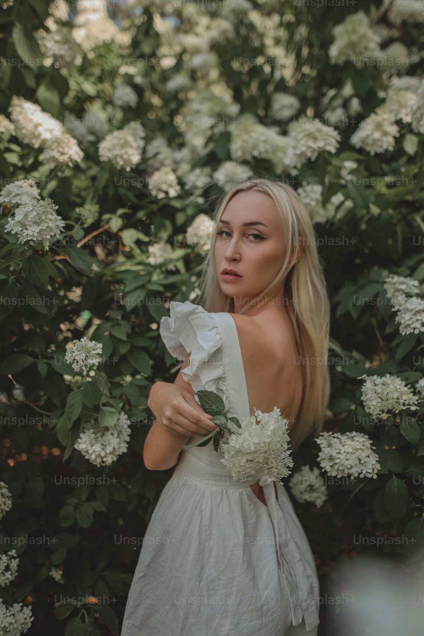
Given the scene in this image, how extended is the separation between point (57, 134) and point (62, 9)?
1.23 m

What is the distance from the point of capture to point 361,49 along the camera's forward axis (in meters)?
2.54

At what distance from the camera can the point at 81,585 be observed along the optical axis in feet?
6.78

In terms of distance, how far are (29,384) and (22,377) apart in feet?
0.12

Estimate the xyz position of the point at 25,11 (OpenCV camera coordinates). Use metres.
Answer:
(-0.81, -1.33, 2.14)

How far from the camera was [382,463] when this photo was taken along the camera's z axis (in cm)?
167

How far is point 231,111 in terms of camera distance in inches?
114

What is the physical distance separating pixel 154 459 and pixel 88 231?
4.35 ft

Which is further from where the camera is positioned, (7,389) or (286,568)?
(7,389)

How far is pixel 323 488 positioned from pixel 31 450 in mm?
1313

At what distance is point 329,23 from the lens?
2914 mm

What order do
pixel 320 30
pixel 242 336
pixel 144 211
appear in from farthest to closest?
pixel 320 30 → pixel 144 211 → pixel 242 336

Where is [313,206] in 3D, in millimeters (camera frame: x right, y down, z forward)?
(480, -526, 2261)

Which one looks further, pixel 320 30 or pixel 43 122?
pixel 320 30

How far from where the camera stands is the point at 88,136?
272 cm

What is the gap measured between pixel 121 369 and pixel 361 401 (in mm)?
981

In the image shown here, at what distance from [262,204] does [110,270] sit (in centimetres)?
82

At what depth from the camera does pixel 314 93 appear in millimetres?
3122

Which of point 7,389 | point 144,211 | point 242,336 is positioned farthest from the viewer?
point 144,211

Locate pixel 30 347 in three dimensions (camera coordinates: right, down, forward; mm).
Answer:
(-721, 117, 1942)

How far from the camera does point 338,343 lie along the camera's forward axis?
2.25 m

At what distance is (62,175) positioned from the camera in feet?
7.45

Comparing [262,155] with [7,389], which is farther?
[262,155]
